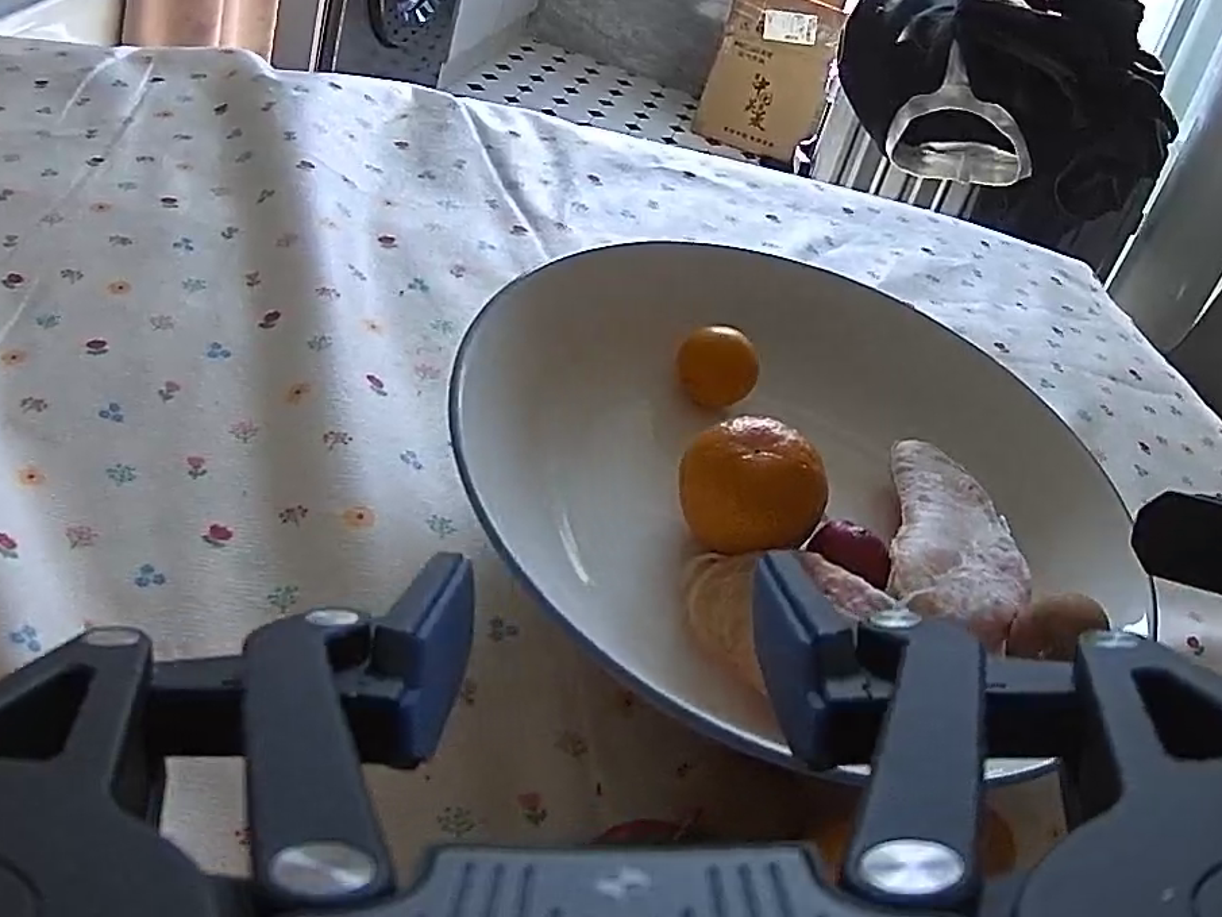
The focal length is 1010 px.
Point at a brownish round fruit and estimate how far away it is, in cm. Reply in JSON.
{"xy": [751, 474], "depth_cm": 25.0}
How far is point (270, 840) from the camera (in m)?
0.061
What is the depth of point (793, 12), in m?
2.333
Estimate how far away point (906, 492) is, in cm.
28.7
